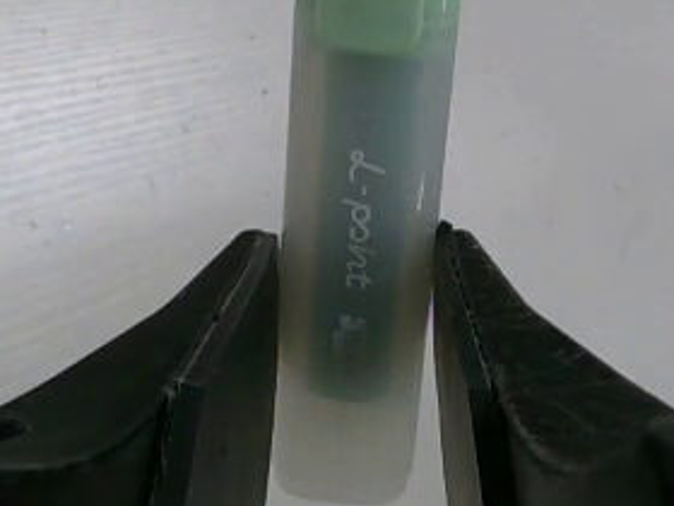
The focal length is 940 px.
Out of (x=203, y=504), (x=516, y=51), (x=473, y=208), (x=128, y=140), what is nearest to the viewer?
(x=203, y=504)

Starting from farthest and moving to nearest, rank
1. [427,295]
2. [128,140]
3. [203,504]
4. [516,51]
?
[516,51]
[128,140]
[427,295]
[203,504]

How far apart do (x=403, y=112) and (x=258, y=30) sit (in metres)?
0.25

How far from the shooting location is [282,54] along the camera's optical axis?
0.37 m

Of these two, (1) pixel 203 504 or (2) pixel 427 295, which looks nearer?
(1) pixel 203 504

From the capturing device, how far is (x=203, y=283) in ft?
0.39

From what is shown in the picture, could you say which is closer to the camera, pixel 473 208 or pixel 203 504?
pixel 203 504

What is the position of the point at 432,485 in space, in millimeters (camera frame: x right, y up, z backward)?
(37, -88, -371)

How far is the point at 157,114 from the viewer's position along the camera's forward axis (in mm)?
338

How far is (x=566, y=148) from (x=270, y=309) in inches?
13.70

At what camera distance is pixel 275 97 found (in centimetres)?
36.6

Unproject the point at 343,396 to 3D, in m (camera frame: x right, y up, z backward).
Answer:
(0.001, -0.021, -0.143)

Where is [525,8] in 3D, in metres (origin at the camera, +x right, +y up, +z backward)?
(0.094, 0.121, -0.453)

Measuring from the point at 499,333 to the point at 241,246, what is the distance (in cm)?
4.7

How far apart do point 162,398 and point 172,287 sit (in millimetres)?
249

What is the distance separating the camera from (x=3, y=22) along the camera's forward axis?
314mm

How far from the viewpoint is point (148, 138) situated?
0.33 m

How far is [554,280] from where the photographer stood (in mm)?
428

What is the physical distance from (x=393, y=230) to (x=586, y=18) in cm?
38.3

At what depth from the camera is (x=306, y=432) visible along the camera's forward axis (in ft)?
0.48

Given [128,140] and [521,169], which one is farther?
[521,169]

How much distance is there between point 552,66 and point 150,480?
41.9 centimetres

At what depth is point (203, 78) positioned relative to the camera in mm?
350
